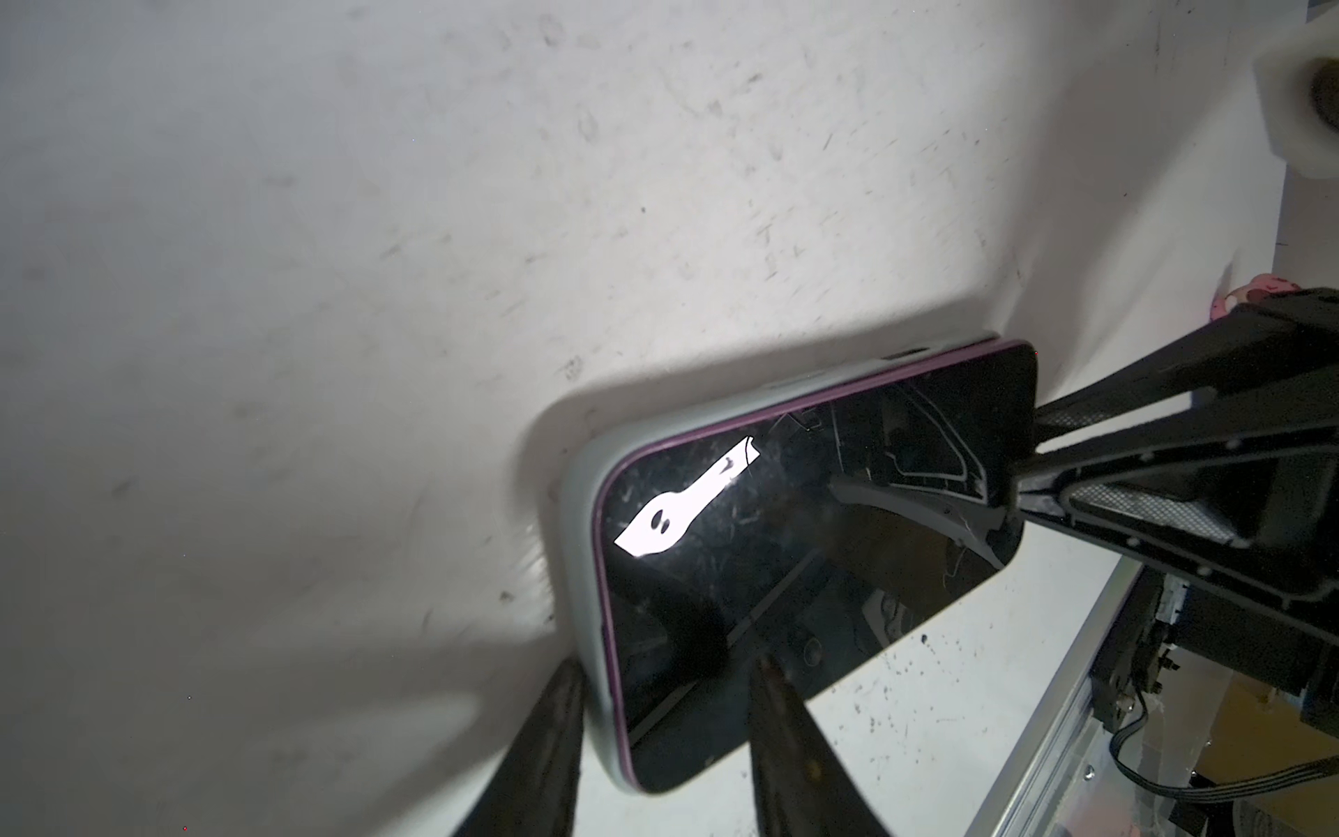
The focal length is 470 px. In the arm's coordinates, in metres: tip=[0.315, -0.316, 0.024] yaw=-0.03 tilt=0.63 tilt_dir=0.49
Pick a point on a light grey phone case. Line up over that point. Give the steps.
Light grey phone case: at (579, 508)
Going straight down, the gripper lands at: (662, 681)
Error right in the image ≈ -0.016 m
Error up in the image ≈ 0.037 m
Image right, in the arm's axes = (cos(yaw), sin(yaw)) = (cos(-0.03), sin(-0.03)) = (1.000, -0.030)
Image up, in the arm's axes = (-sin(yaw), cos(yaw)) = (0.030, 1.000)
Move = error right · image right + error up · image up = -0.016 · (1.000, -0.030) + 0.037 · (0.030, 1.000) = (-0.015, 0.037) m
Goal = tip + move = (0.315, -0.316) + (-0.015, 0.037) = (0.300, -0.279) m
Length of the move = √((-0.015)² + 0.037²) = 0.040 m
Lined up to begin with (within 0.02 m)? 0.040 ≥ 0.02, so no
